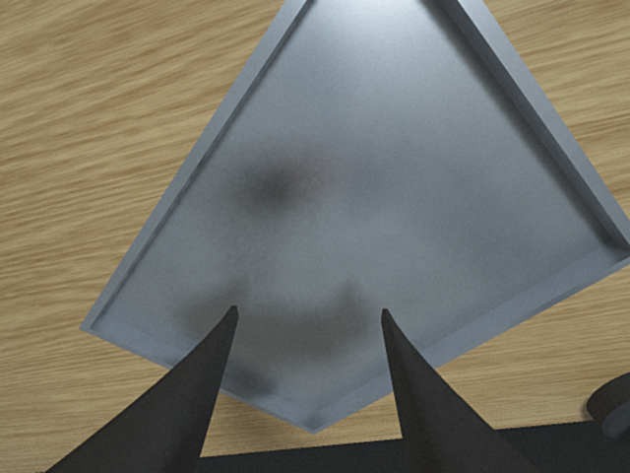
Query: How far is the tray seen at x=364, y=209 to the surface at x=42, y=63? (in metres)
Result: 0.163 meters
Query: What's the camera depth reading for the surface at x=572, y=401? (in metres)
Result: 0.256 meters
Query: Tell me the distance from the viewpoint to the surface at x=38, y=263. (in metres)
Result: 0.187 meters
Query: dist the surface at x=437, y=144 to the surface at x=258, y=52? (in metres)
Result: 0.090 meters
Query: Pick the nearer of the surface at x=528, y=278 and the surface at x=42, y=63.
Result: the surface at x=42, y=63
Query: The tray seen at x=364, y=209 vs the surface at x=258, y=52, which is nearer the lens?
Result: the surface at x=258, y=52
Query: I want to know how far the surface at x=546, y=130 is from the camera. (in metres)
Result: 0.123 meters
